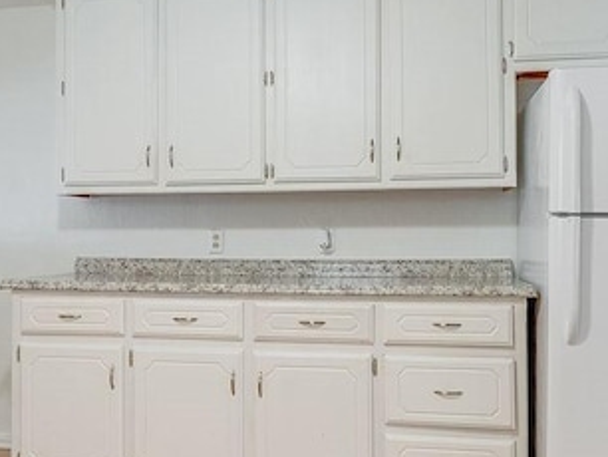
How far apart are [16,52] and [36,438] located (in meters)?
1.98

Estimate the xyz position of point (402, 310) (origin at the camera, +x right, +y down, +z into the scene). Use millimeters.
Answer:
(371, 312, 2670)

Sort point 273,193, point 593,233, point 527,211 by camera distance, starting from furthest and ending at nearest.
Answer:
1. point 273,193
2. point 527,211
3. point 593,233

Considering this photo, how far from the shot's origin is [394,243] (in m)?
3.23

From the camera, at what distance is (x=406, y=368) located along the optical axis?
265 cm

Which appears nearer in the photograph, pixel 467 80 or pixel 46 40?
pixel 467 80

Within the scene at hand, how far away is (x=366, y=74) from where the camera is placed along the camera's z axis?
296 cm

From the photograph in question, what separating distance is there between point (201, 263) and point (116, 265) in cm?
45

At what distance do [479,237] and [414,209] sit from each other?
0.32m

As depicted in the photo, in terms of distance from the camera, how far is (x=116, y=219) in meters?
3.52

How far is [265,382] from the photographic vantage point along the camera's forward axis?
2.75m

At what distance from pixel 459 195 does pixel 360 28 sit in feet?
2.82

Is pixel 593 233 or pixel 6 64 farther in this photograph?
pixel 6 64

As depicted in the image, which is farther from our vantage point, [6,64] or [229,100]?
[6,64]

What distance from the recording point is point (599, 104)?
90.6 inches

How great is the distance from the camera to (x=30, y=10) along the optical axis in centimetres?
366

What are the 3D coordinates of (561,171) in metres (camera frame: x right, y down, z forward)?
(0.84, -0.19, 2.31)

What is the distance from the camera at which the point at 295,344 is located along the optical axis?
275cm

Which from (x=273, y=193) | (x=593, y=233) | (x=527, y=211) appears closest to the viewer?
(x=593, y=233)

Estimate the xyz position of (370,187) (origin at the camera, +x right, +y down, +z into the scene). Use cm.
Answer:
(28, -17, 298)

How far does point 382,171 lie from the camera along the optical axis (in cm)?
296

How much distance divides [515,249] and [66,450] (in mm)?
2105

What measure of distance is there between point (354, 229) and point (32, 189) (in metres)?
1.70
